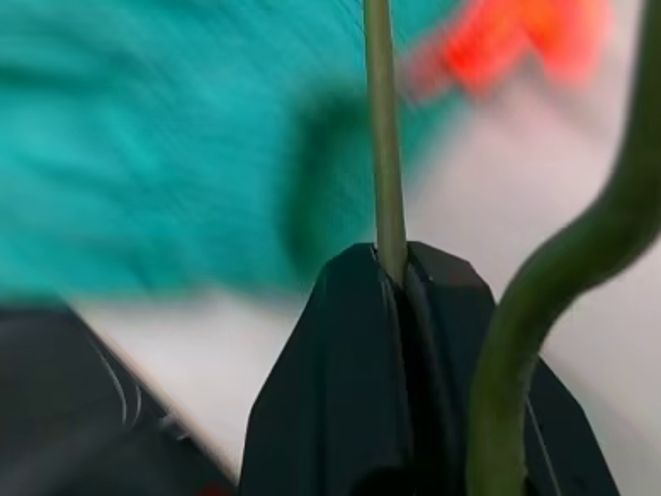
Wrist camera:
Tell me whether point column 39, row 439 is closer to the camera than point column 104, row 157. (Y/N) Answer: N.
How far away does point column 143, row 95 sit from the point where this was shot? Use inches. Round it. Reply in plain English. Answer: 6 inches.
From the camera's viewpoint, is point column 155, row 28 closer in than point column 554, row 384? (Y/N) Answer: N.
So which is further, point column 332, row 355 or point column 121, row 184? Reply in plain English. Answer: Looks like point column 121, row 184.
